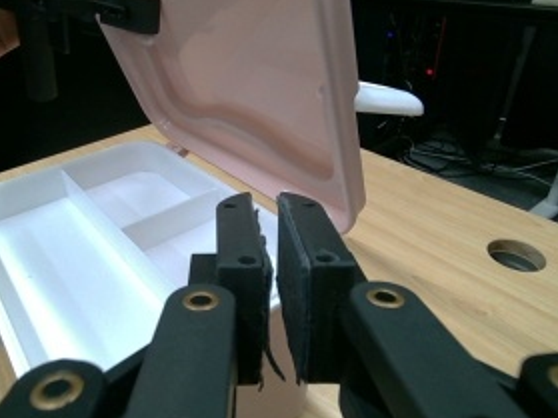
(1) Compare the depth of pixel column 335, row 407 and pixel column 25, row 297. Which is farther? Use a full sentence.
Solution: Of pixel column 335, row 407 and pixel column 25, row 297, the one farther from the camera is pixel column 335, row 407.
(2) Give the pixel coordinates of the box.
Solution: column 55, row 259
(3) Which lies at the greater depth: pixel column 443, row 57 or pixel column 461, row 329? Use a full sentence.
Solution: Checking pixel column 443, row 57 against pixel column 461, row 329, the farther from the camera turns out to be pixel column 443, row 57.
